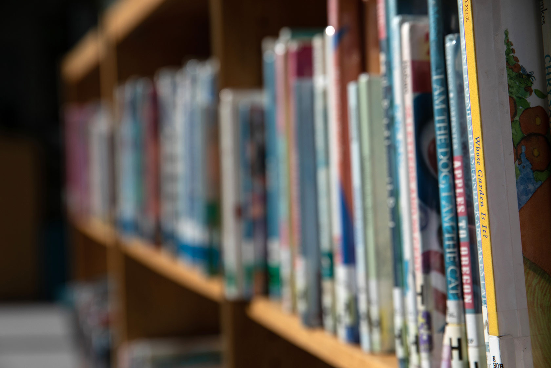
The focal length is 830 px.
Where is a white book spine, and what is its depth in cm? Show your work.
Location: (358, 220)
Edges: (351, 81), (364, 351)
Apparent span = sqrt((364 - 351)^2 + (351 - 81)^2) = 270 px
True span ≈ 24.0 cm
Distance = focal length * true span / apparent span = 830 * 24.0 / 270 = 73.8 cm
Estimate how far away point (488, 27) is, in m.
0.616
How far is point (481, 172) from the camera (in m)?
0.614
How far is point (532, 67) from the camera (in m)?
0.622
